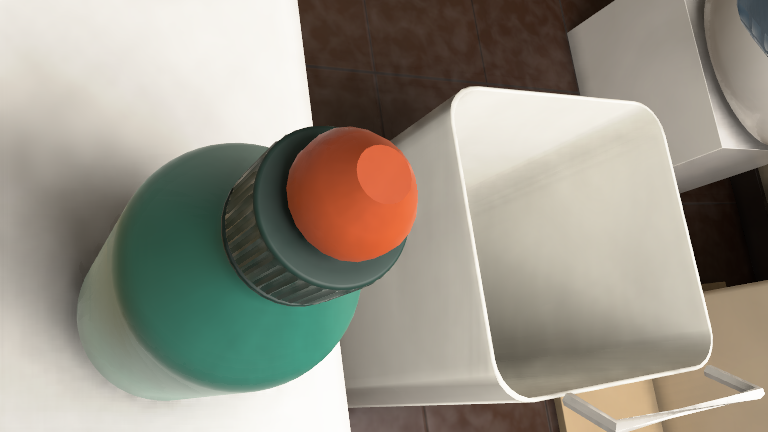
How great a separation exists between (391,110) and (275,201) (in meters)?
1.326

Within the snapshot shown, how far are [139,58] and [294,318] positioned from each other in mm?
201

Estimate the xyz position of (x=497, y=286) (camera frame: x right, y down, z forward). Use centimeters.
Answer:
(22.0, 13.7, 131.9)

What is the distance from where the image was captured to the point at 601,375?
96.1 cm

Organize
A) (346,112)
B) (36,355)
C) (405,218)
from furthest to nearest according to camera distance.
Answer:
(346,112)
(36,355)
(405,218)

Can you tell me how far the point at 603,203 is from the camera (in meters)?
1.084

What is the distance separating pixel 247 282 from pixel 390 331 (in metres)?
0.788

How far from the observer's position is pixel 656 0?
1.540 m

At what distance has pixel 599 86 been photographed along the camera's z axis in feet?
5.547

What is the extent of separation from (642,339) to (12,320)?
0.934 m

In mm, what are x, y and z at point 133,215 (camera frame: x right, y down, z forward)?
(-69, 0, 186)

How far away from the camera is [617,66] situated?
1.640 meters

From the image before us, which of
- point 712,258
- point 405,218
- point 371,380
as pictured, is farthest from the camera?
point 712,258

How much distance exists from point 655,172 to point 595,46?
80.1 centimetres

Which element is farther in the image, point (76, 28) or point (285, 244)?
point (76, 28)

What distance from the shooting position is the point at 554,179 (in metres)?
1.178

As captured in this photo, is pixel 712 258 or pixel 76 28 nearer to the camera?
pixel 76 28

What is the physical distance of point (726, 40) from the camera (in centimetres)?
136.8

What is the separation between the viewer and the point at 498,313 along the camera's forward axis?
1318mm

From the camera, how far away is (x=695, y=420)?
1478mm

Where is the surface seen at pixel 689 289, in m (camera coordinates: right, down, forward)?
(0.428, 0.103, 0.951)
